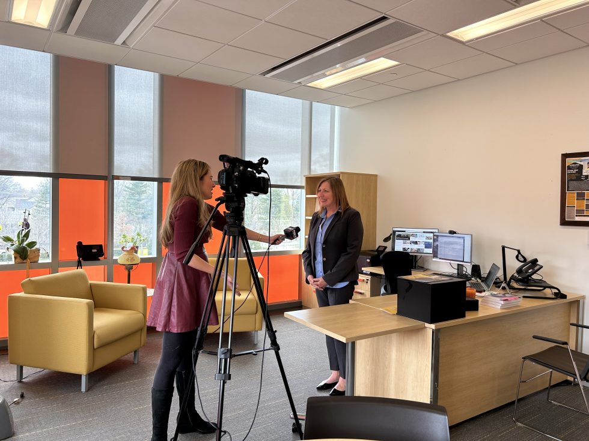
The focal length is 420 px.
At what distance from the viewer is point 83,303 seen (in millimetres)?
3176

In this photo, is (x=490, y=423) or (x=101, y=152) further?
(x=101, y=152)

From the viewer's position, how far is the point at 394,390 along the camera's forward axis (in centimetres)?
272

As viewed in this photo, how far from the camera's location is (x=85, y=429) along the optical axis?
265 cm

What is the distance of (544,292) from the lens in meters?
3.47

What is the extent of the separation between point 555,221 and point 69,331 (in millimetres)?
4080

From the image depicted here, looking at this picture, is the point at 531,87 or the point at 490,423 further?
the point at 531,87

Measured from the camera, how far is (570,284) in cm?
361

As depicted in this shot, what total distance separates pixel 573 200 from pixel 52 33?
4429mm

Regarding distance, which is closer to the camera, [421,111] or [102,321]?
[102,321]

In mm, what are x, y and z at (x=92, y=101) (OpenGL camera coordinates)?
(-2133, 1255, -4477)

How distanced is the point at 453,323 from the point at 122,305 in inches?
113

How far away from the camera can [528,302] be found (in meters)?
3.15

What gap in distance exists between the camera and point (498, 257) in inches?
161

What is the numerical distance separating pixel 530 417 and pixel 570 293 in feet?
3.99

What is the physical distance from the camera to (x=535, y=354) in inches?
112

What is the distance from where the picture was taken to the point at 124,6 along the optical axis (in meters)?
2.88

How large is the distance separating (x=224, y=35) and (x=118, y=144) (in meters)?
1.98

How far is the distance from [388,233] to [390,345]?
8.97ft

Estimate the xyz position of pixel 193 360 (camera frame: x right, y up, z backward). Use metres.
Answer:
(-0.48, -0.67, -2.03)

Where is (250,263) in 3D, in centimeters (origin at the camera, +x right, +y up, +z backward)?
(-21, -20, -201)

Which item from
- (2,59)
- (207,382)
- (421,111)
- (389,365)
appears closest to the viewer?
(389,365)

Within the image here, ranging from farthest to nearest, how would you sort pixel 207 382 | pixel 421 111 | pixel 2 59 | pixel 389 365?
pixel 421 111 > pixel 2 59 > pixel 207 382 > pixel 389 365
